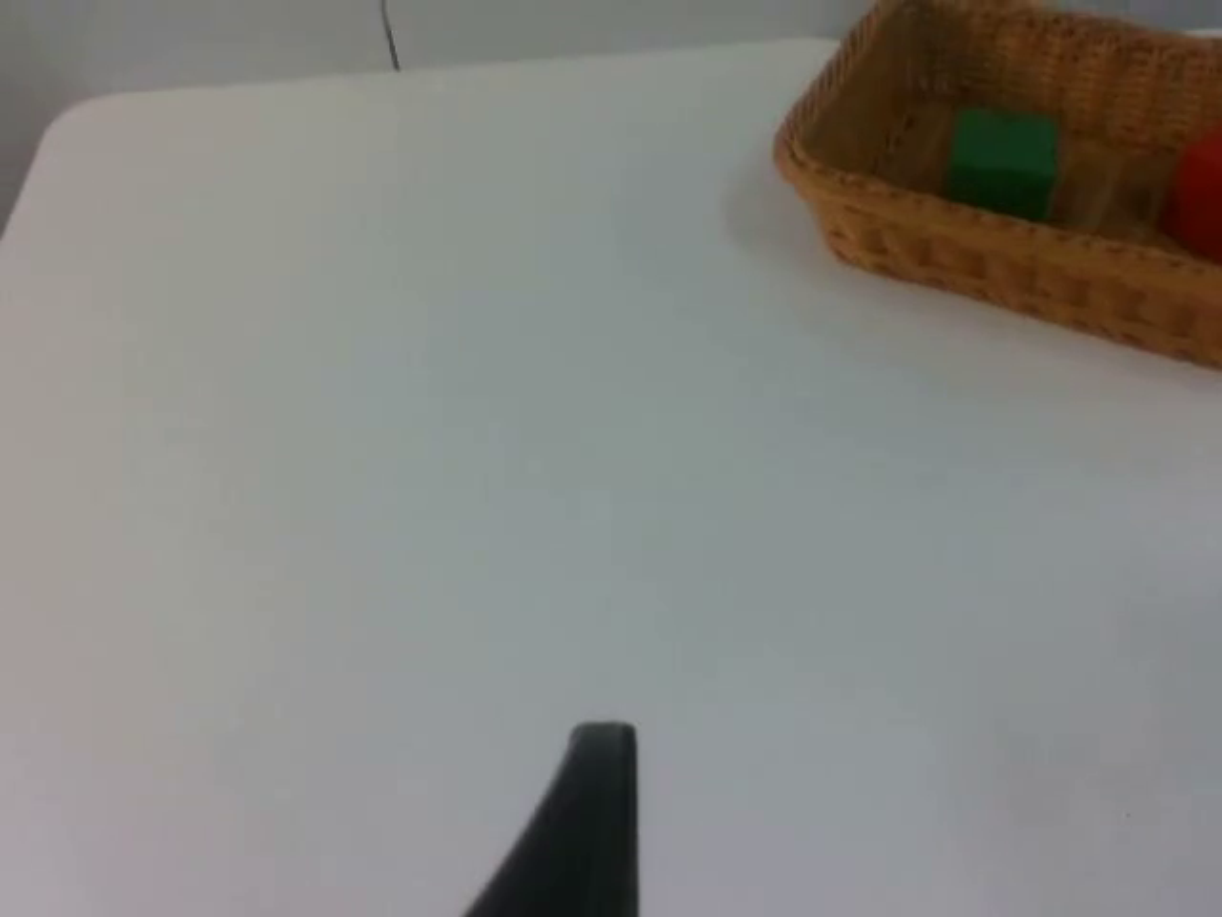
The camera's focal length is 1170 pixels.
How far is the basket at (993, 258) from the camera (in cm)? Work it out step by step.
True size ≈ 19.4 cm
Edge pixels: (790, 113), (1182, 196)
Size in the image = √((1182 − 790)² + (196 − 113)²) = 401 px
Depth = focal length × true size ÷ size in the image = 1170 × 19.4 ÷ 401 = 56.6 cm
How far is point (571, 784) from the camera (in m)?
0.099
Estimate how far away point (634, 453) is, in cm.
52.9
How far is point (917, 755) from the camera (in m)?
0.428
